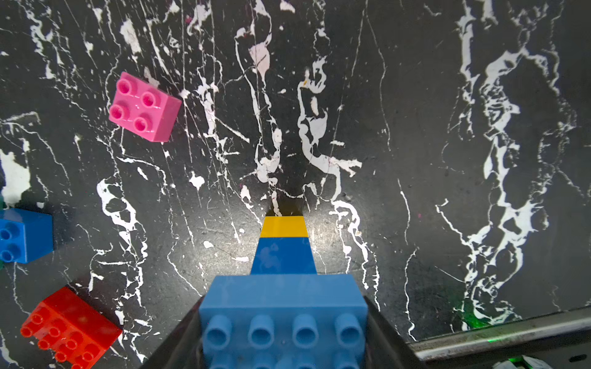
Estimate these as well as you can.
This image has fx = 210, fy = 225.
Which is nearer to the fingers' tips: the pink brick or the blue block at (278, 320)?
the blue block
